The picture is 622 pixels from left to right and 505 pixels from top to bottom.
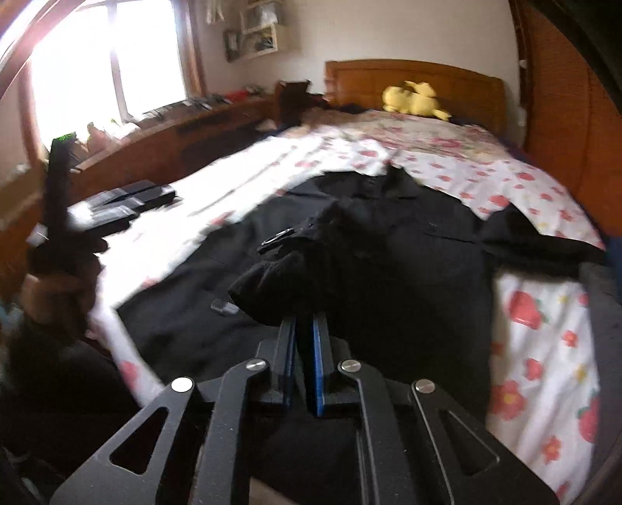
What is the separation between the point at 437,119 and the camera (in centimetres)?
116.9

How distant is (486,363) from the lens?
0.568ft

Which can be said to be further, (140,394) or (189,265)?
(189,265)

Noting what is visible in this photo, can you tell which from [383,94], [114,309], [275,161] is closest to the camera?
[114,309]

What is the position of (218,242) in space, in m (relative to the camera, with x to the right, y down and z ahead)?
(-0.138, -0.029, 0.368)

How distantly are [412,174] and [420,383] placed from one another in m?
0.665

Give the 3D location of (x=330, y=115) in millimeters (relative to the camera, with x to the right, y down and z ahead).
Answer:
(175, -955, 1362)

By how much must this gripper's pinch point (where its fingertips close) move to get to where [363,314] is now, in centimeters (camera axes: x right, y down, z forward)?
(6.3, 2.3, 12.1)

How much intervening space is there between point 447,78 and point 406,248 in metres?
1.717

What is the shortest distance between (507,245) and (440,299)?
0.179 metres

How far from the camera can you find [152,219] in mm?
504

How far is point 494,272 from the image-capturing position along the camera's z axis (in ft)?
0.887

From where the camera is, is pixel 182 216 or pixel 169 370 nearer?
pixel 169 370

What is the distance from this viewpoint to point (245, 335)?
0.233m

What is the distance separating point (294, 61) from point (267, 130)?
3.029ft

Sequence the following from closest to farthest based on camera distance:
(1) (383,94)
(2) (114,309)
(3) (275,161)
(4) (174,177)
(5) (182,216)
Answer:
(2) (114,309), (5) (182,216), (3) (275,161), (4) (174,177), (1) (383,94)

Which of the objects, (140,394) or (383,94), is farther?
(383,94)

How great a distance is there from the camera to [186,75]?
136.9 centimetres

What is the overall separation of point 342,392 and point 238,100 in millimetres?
2026

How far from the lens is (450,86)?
1.115 m

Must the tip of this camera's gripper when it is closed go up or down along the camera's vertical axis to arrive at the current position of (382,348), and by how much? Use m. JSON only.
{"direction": "down", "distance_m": 0.052}

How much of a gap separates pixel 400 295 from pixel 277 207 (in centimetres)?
28.5

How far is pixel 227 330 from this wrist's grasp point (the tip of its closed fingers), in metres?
0.142

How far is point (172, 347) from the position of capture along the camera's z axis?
0.224 meters

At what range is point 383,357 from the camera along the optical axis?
210 millimetres

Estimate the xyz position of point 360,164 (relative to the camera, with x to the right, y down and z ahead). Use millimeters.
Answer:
(172, -292, 676)

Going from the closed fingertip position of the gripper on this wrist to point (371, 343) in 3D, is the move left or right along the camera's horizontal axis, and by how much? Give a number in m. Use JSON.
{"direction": "right", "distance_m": 0.066}
